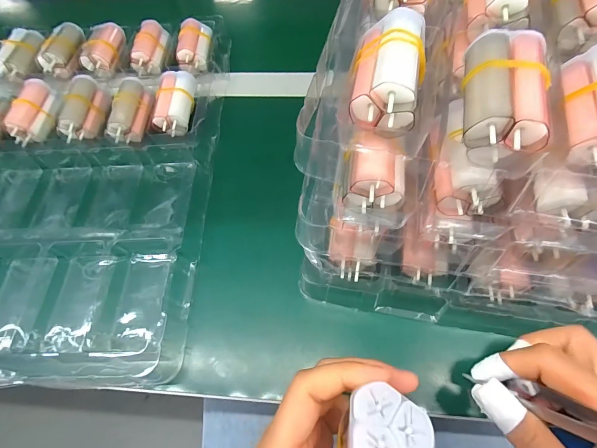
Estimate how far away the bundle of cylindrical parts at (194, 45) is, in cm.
37.6
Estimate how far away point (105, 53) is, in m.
0.361
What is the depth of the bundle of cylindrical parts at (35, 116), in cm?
33.3
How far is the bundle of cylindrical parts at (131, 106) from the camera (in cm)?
32.8
